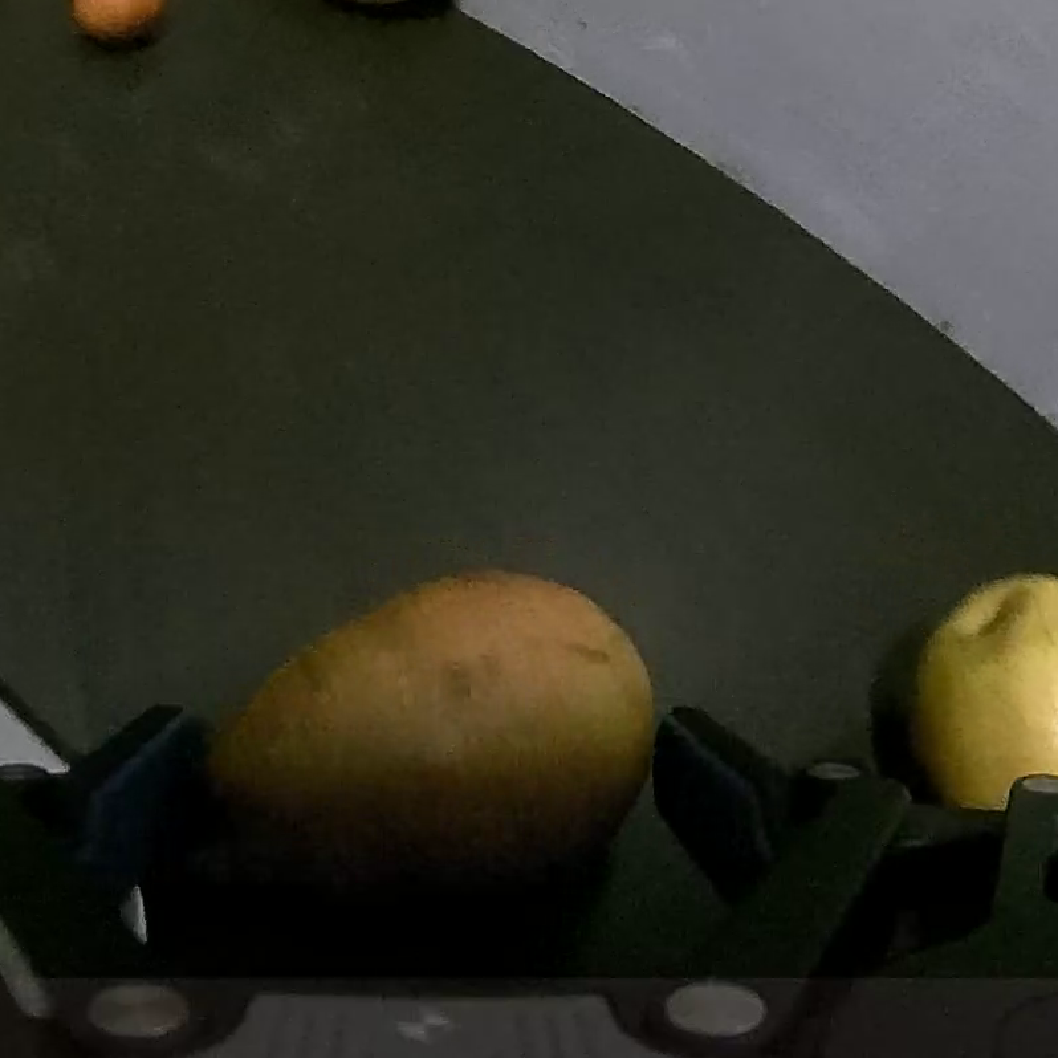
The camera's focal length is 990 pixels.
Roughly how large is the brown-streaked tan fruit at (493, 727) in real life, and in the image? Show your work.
Actual size ≈ 6.4 cm
Edge pixels: (211, 754), (652, 712)
Size in the image = √((652 - 211)² + (754 - 712)²) = 443 px
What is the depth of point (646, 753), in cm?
14.1
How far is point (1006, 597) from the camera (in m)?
0.164
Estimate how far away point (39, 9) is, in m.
0.295
